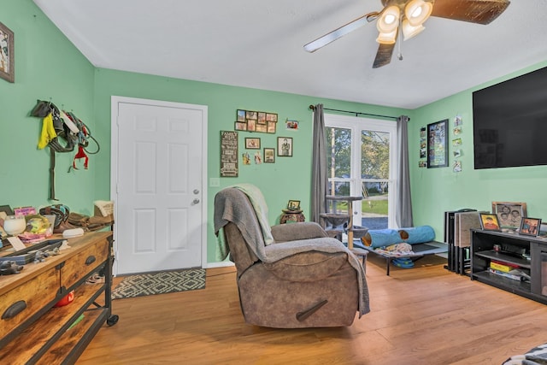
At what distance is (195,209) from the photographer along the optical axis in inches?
111

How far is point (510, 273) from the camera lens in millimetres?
2350

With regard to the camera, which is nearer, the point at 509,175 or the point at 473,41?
the point at 473,41

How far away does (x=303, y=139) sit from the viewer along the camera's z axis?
327cm

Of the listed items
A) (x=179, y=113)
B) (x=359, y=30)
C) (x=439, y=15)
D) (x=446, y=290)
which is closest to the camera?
(x=439, y=15)

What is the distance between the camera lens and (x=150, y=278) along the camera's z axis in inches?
99.0

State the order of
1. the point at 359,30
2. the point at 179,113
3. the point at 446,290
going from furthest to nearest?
the point at 179,113
the point at 446,290
the point at 359,30

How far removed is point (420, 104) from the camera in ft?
11.9

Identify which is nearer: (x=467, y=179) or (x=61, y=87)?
(x=61, y=87)

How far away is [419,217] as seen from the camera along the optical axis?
3.77 meters

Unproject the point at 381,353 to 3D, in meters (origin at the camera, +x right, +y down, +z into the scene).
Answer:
(0.67, 1.06, 1.41)

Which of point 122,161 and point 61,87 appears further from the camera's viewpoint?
point 122,161

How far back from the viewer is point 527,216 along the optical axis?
246 cm

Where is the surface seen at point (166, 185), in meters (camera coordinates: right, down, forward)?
(-1.28, 0.03, 2.71)

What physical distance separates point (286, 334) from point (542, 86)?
3.14 m

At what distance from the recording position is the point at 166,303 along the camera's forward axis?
2016 mm

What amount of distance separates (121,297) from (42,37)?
2.20 meters

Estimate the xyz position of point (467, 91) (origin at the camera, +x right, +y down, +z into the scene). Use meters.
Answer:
(2.56, -1.21, 3.02)

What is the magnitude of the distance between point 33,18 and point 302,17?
6.37 feet

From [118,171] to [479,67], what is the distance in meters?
4.15

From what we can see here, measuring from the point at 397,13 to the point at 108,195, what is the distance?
306 centimetres

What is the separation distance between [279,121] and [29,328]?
9.38 ft

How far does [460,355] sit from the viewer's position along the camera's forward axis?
4.55 feet
